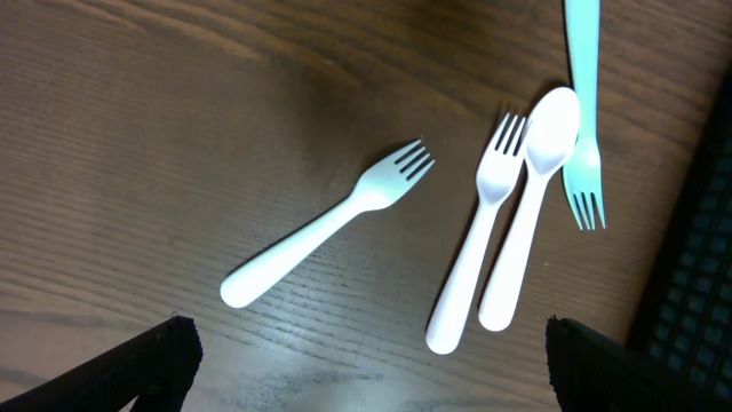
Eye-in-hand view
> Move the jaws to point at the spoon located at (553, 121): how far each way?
0.116 m to the right and 0.018 m up to line up with the spoon located at (553, 121).
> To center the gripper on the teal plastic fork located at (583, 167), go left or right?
Going by the photo, right.
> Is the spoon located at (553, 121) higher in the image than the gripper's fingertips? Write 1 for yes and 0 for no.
1.
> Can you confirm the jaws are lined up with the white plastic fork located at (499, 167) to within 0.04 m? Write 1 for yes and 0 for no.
0
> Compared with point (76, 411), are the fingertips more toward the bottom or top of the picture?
The fingertips are nearer the top of the picture than point (76, 411).
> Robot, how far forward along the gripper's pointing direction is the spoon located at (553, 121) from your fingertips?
That'd be 0.160 m.
